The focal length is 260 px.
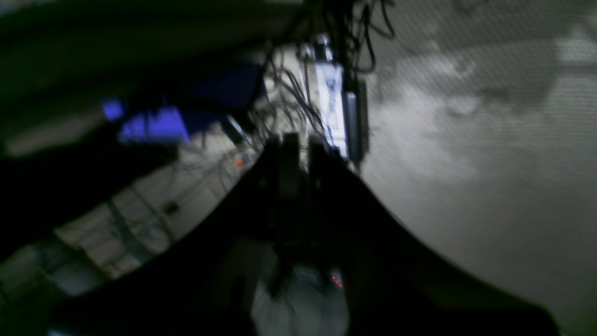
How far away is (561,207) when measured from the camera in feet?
1.76

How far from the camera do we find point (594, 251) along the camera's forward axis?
54.7cm

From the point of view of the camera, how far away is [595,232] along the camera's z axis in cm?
53.0
